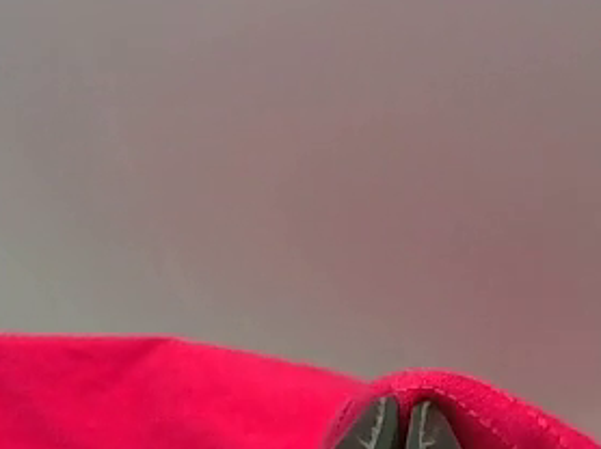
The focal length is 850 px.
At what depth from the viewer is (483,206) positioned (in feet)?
2.160

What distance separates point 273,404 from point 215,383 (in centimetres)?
3.0

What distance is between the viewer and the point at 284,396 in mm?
372

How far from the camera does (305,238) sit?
2.454 ft

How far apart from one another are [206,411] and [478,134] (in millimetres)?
337

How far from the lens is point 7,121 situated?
79.9 cm

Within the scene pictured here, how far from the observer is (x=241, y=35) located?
659 millimetres

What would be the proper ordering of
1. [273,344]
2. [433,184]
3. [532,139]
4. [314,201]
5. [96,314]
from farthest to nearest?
[96,314] → [273,344] → [314,201] → [433,184] → [532,139]

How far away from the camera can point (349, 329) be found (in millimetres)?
792

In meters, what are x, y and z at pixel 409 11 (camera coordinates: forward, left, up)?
(0.595, -0.076, 0.145)

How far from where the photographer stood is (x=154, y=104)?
2.387 ft

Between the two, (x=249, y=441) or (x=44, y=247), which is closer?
(x=249, y=441)

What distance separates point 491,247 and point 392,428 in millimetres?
570

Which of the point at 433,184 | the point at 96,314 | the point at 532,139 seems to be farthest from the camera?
the point at 96,314

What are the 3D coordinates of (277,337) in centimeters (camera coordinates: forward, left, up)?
(83.3, 2.1, -11.1)

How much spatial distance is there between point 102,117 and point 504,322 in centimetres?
38.1

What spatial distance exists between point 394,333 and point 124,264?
27.2 cm

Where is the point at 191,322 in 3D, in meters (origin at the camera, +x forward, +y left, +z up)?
(0.867, 0.107, -0.099)

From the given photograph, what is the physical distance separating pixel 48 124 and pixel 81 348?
408 mm

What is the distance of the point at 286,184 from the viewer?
72.2 cm

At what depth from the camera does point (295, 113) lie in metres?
0.678

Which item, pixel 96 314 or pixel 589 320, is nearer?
pixel 589 320
